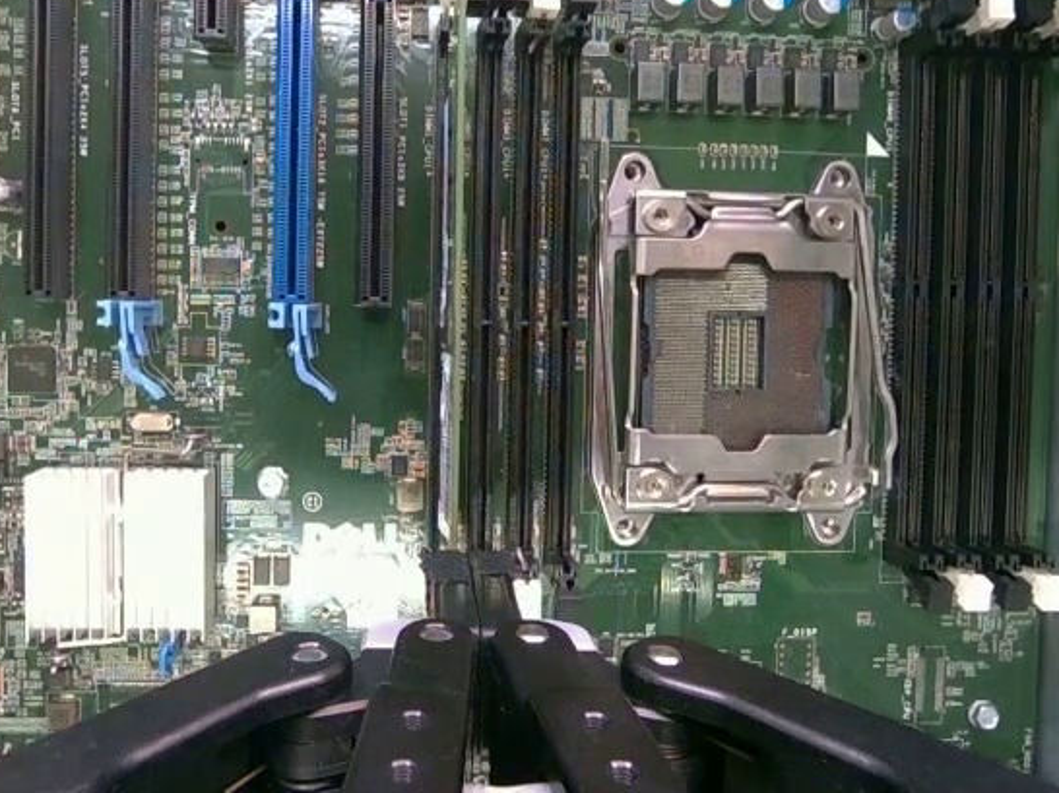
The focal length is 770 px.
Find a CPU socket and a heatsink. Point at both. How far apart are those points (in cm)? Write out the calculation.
CPU socket: at (741, 400), depth ≈ 20.1 cm
Heatsink: at (117, 539), depth ≈ 18.8 cm
Difference across the image ≈ 16.3 cm
Depth difference = 20.1 - 18.8 = 1.3 cm
Total distance = √(difference across the image² + depth difference²) = √(16.3² + 1.3²) = 16.4 cm
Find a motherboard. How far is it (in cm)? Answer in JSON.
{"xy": [342, 222], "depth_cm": 19.8}
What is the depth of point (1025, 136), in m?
0.204
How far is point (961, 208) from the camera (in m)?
0.203
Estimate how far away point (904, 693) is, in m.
0.209
